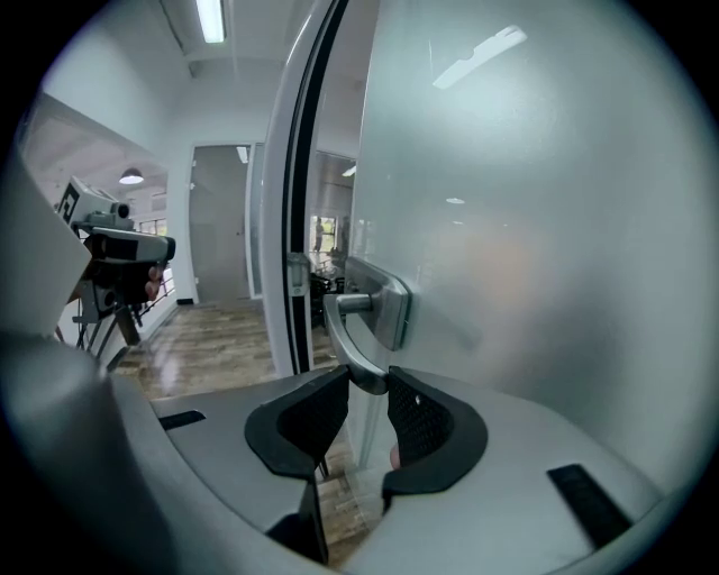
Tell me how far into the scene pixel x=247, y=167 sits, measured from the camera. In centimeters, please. 173.1 centimeters
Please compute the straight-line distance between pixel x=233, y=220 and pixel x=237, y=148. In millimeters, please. 1008 millimeters
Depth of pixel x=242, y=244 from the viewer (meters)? 2.057 meters
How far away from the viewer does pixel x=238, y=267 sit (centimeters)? 212.9 centimeters
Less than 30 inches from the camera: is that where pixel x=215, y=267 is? no
